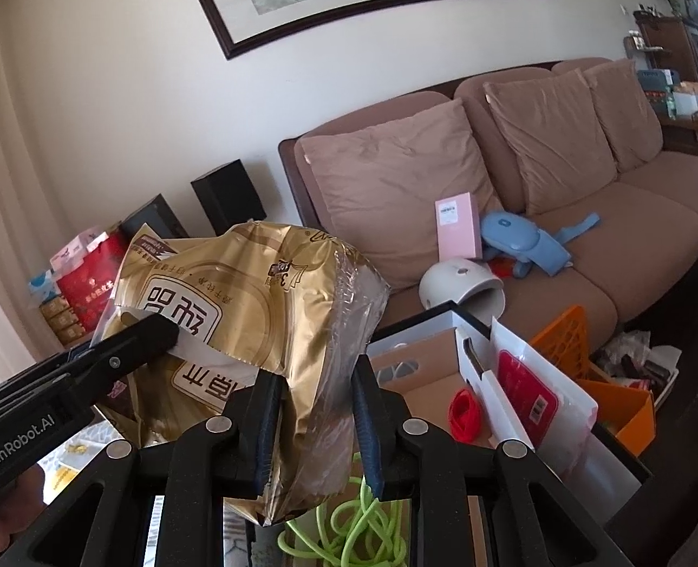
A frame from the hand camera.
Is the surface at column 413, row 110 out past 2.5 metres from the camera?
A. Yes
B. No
B

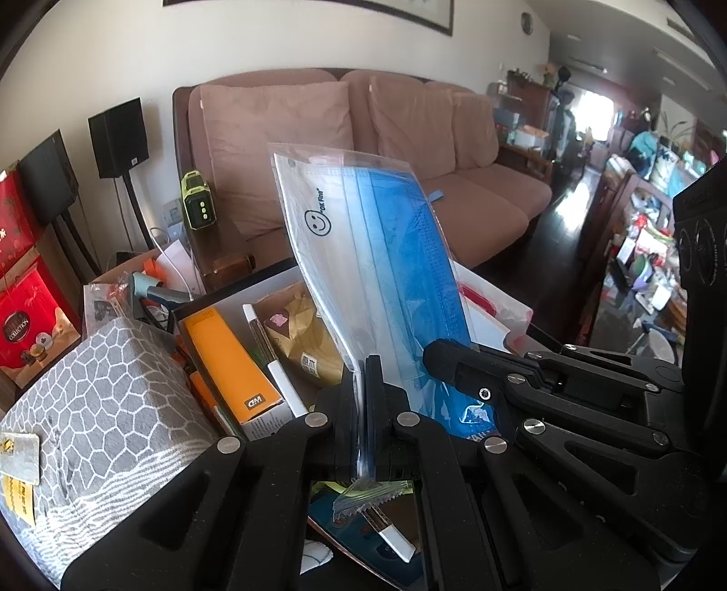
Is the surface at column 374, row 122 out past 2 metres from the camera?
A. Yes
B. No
B

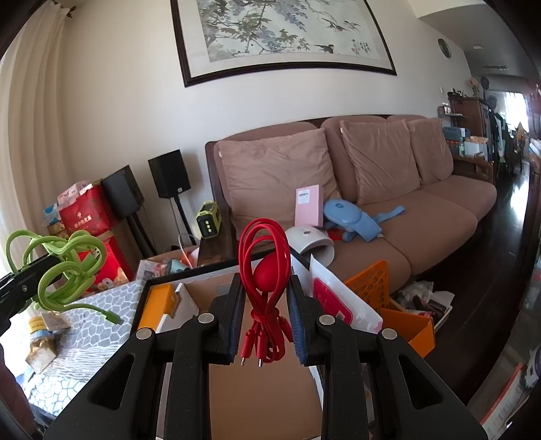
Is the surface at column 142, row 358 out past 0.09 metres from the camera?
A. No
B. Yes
A

